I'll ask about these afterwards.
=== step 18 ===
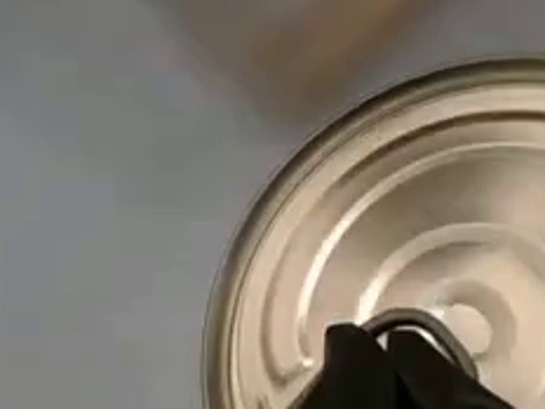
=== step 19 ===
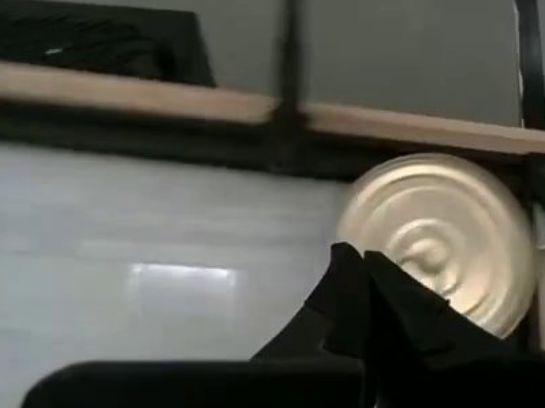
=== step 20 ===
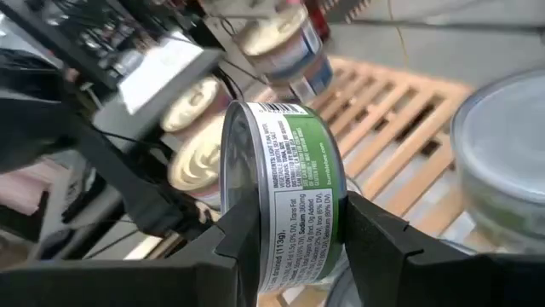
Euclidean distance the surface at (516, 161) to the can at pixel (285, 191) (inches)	4.5
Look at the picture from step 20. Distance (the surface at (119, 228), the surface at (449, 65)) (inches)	74.9
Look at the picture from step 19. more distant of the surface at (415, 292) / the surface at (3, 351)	surface at (3, 351)
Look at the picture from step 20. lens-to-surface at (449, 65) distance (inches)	65.8
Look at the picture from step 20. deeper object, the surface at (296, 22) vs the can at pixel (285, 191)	surface at (296, 22)
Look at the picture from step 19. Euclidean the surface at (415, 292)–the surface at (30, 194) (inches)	8.3
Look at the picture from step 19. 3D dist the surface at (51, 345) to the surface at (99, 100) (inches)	4.8
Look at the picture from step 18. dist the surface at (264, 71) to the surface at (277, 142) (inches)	0.7
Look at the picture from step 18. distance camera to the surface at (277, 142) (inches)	5.9
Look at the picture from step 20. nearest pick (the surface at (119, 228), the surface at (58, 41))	surface at (58, 41)
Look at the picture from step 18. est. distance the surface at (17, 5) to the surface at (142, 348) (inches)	4.0
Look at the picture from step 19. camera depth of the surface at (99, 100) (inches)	9.3
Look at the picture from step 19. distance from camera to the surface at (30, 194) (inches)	9.1
